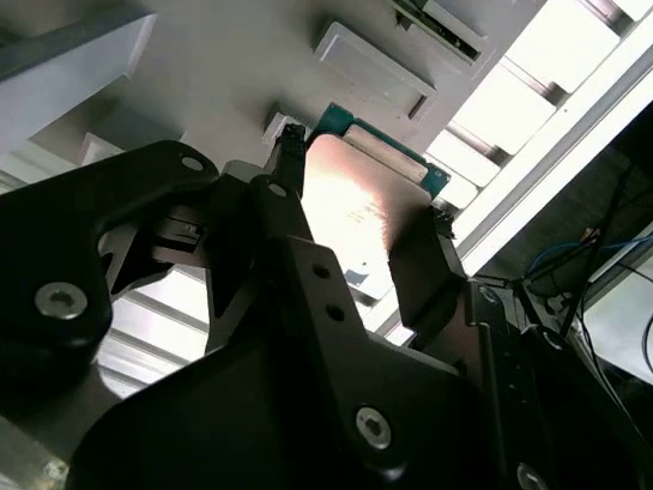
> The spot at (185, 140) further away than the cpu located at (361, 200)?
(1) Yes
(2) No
1
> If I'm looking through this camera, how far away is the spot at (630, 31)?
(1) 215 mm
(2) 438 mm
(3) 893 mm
1
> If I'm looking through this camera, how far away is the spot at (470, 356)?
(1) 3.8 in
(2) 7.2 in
1
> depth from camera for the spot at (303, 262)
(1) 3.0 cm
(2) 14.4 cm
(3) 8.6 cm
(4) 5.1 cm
3
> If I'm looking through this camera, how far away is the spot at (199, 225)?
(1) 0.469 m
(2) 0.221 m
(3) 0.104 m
3
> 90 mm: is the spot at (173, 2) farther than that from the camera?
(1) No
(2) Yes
2
